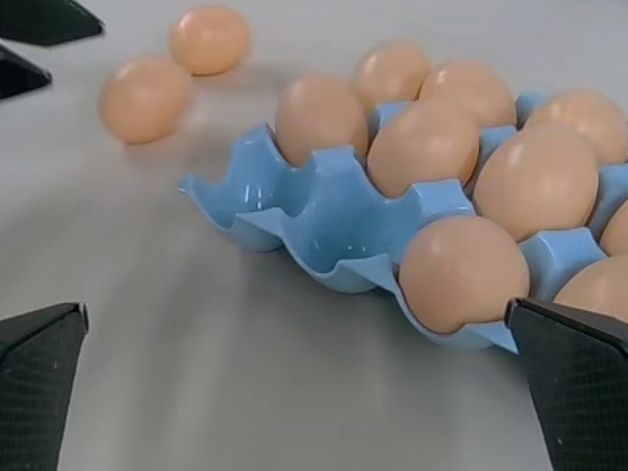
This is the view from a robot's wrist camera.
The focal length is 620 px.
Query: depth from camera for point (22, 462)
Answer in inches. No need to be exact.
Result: 3
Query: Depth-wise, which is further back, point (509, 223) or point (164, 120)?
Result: point (164, 120)
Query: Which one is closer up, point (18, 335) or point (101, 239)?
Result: point (18, 335)
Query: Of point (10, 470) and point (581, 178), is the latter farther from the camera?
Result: Yes.
